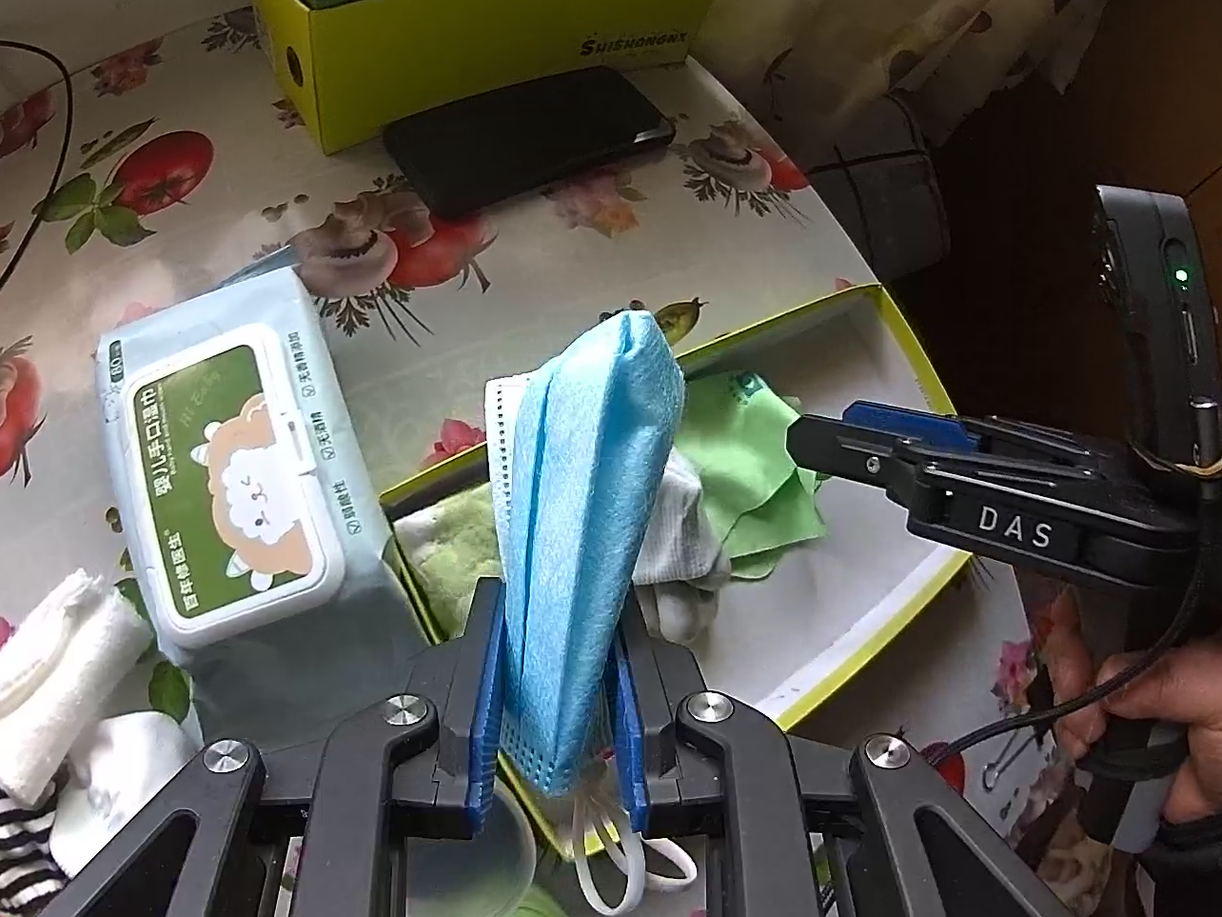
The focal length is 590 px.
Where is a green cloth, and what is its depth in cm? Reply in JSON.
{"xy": [753, 467], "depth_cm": 24.7}
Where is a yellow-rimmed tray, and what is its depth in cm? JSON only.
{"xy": [907, 348], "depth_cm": 27.8}
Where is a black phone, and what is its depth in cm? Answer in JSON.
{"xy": [524, 133], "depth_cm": 29.3}
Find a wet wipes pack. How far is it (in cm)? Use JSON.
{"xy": [220, 476], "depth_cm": 15.8}
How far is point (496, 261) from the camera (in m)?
0.274
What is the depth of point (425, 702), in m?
0.081
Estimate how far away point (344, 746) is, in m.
0.070
